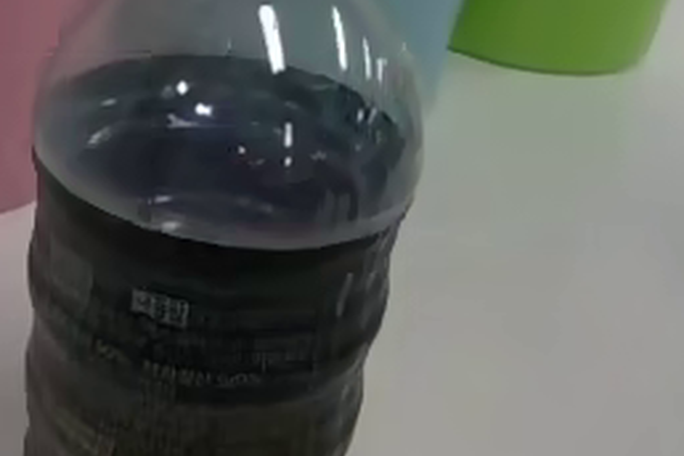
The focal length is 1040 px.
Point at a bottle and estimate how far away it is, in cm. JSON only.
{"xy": [226, 173], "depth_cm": 15.9}
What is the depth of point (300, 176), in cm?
16.0
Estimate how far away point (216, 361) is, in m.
0.173
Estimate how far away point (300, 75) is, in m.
0.159
